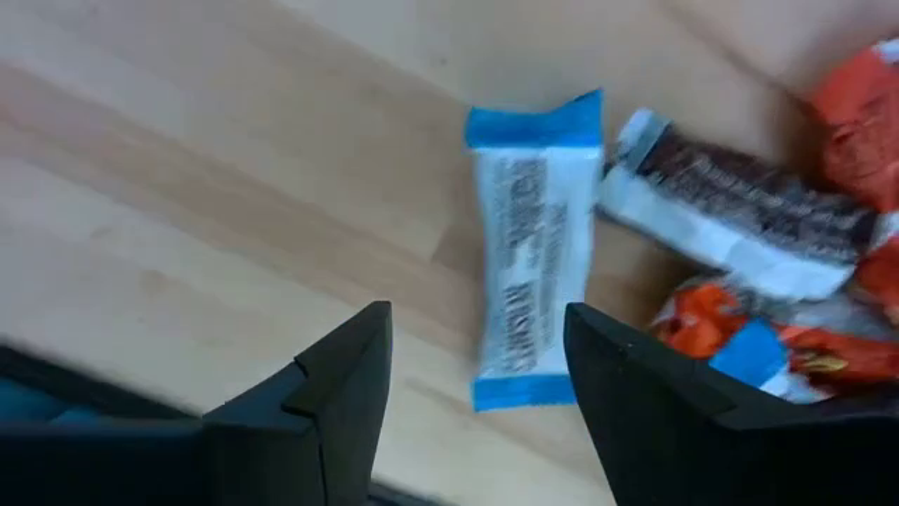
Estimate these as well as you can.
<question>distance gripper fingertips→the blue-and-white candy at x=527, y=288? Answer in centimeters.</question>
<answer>2.1 centimetres</answer>
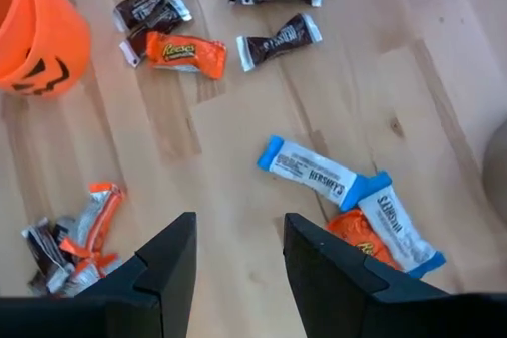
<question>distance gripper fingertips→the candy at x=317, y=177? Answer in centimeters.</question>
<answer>18.5 centimetres</answer>
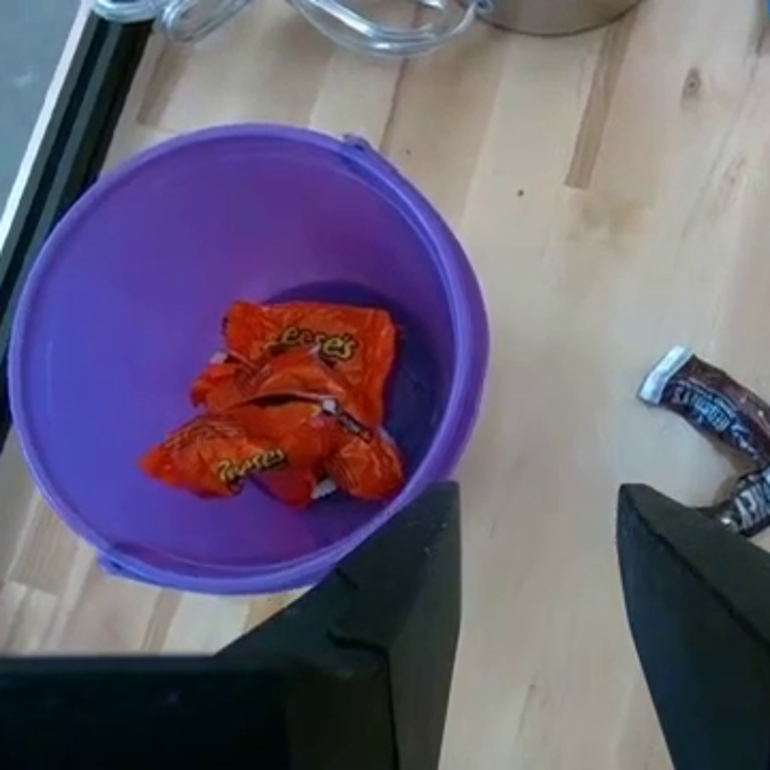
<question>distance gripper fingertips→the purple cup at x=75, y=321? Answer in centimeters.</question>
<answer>19.7 centimetres</answer>
